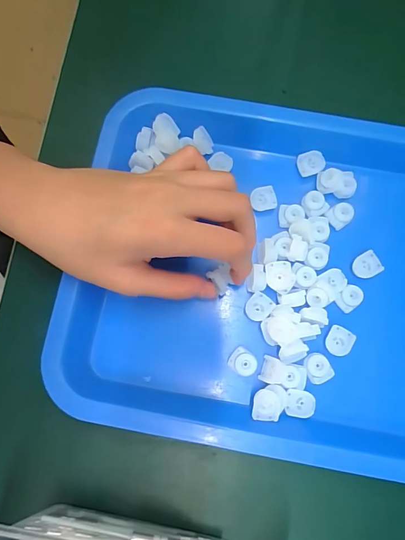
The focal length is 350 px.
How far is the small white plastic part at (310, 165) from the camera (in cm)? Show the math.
Opposite edges: (297, 168), (324, 158)
Actual span ≈ 2.2 cm
Apparent span = sqrt((324 - 297)^2 + (168 - 158)^2) = 29 px
Depth = focal length * actual span / apparent span = 350 * 2.2 / 29 = 26.6 cm
